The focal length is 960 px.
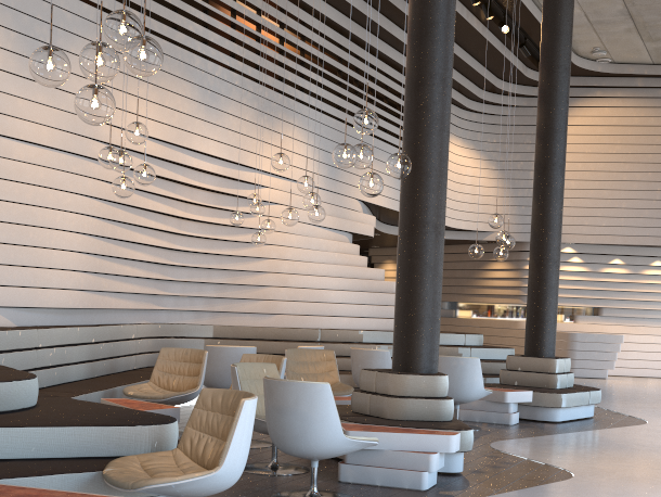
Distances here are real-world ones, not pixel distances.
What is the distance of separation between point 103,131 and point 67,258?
1.32 m

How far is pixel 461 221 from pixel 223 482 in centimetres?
1530

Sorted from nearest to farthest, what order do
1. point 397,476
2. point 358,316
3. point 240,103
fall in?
point 397,476, point 240,103, point 358,316

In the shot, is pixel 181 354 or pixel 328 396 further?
pixel 181 354

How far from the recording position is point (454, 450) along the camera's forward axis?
6.43m

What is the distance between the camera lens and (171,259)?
11.4 metres

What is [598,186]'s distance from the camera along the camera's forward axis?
19.2m

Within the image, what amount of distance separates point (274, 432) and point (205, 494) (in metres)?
1.35

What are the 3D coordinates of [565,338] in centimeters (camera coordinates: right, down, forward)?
(477, 181, 1924)

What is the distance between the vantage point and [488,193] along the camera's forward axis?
19615 mm

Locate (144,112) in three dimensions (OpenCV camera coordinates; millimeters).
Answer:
(-1901, -1378, 10034)

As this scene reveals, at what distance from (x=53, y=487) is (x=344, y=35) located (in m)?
11.1

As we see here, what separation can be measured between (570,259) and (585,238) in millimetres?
693

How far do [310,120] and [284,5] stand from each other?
1532mm

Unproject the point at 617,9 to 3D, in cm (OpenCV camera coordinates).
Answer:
(458, -379, 1568)

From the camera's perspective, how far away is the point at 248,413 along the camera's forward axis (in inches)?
176

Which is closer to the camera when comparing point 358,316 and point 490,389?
point 490,389

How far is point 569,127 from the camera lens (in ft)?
63.7

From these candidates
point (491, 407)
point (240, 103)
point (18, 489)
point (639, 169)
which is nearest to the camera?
point (18, 489)

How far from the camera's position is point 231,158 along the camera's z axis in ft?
37.9

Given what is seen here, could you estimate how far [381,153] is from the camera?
15.7 metres

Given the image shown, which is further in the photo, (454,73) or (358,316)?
(454,73)

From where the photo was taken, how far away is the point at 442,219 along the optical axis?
7656 millimetres
